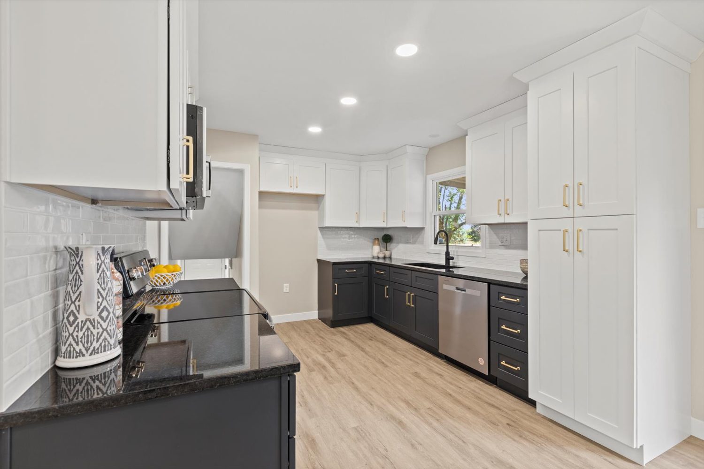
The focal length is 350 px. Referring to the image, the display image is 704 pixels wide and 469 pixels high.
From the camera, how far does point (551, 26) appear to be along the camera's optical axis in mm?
1923

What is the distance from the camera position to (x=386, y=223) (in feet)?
15.9

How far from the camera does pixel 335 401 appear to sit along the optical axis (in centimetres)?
259

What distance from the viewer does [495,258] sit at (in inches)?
142

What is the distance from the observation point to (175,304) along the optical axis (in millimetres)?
1835

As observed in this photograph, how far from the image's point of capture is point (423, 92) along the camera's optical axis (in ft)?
9.14

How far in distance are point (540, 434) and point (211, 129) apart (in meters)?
3.90

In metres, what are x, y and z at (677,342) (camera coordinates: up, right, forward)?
(-0.64, 1.92, 2.07)

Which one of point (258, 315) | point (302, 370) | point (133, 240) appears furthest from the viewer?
point (302, 370)

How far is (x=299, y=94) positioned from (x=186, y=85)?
166 cm

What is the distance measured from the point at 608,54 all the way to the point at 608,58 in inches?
0.8

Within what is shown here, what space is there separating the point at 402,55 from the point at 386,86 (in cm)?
47

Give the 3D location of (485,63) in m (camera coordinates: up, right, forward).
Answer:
(1.14, 0.89, 2.33)

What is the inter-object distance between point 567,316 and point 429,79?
1.85 metres

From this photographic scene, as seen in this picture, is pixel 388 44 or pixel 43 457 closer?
pixel 43 457

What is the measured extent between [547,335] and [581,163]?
111 cm

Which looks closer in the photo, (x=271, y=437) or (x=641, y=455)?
(x=271, y=437)

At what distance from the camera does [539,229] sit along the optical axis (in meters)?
2.35

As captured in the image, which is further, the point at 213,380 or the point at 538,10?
the point at 538,10

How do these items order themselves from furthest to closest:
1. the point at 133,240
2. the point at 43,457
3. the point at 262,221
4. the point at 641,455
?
the point at 262,221
the point at 133,240
the point at 641,455
the point at 43,457

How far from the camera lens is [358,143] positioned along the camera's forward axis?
4383 millimetres

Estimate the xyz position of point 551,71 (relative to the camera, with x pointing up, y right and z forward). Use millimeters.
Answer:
(1059, 1291, 2271)

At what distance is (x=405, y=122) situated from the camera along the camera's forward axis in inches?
139
